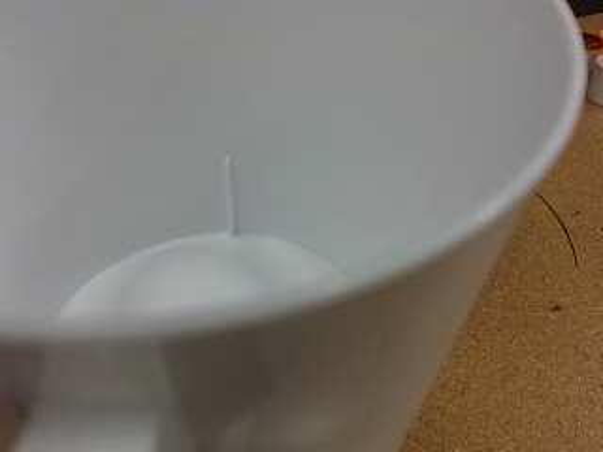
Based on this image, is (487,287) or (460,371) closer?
(460,371)

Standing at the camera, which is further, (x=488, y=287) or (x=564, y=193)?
(x=564, y=193)

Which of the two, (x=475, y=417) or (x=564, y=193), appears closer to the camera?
(x=475, y=417)

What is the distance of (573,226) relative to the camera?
493 millimetres

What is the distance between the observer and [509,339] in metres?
0.406

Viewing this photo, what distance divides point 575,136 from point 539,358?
0.291 metres

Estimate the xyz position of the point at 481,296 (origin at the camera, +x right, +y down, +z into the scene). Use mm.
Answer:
(127, 53, 432)

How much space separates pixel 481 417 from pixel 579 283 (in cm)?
15.1

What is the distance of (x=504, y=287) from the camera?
0.441 meters

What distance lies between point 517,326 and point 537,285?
0.047 m

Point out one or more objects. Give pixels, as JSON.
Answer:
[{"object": "cup", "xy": [247, 208]}]

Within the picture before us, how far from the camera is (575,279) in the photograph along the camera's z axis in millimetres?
449

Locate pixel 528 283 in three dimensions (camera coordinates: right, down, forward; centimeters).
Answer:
(16.7, 4.5, 44.5)

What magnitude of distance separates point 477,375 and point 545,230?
0.166 meters

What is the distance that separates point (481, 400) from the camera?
371mm

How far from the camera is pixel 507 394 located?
375 mm

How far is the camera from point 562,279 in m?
0.449

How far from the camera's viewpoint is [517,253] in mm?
468
